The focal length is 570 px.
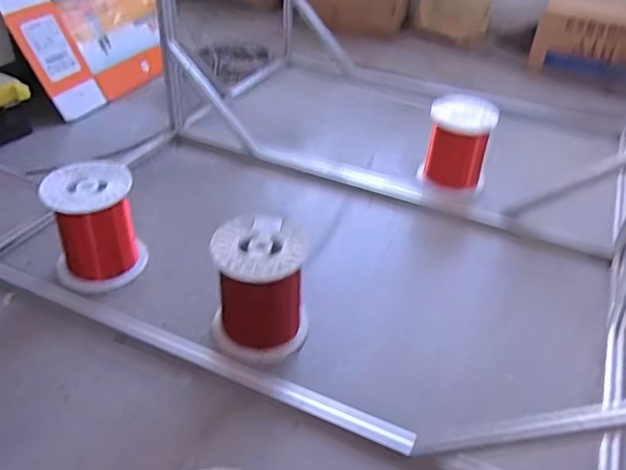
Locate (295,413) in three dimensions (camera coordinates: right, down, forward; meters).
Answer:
(-0.033, 0.339, 1.089)

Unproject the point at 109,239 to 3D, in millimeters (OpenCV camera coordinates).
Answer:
(-472, 11, 1330)

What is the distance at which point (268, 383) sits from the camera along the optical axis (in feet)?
3.751

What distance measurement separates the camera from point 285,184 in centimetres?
176.8

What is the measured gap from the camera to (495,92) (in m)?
2.726

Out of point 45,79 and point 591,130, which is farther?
point 591,130

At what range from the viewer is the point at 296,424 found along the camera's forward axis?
1074 mm

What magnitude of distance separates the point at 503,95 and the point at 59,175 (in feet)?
6.914

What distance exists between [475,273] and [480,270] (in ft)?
0.058

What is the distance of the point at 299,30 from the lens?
7.875 feet

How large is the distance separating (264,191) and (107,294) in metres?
0.616

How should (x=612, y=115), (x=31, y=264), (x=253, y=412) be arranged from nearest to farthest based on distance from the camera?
(x=253, y=412), (x=31, y=264), (x=612, y=115)

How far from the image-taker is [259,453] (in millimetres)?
1040

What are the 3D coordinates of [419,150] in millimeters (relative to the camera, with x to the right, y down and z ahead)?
(356, -281, 1905)

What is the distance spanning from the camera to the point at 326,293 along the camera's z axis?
1413mm

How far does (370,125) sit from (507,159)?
3.365 ft

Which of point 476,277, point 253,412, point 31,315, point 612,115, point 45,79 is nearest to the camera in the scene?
point 253,412

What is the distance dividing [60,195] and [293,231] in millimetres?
519

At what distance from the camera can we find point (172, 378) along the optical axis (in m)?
1.145

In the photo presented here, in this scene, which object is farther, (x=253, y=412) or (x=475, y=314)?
(x=475, y=314)

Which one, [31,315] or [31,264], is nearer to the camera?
[31,315]

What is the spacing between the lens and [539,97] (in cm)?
264.3

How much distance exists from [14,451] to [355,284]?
0.833 meters
